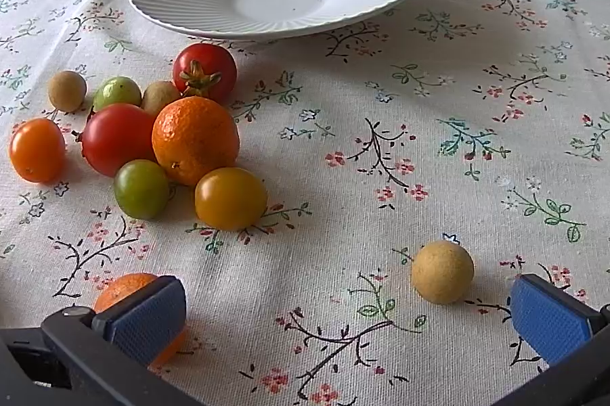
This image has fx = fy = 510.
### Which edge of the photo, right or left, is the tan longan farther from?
left

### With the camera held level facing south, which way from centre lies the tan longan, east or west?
west

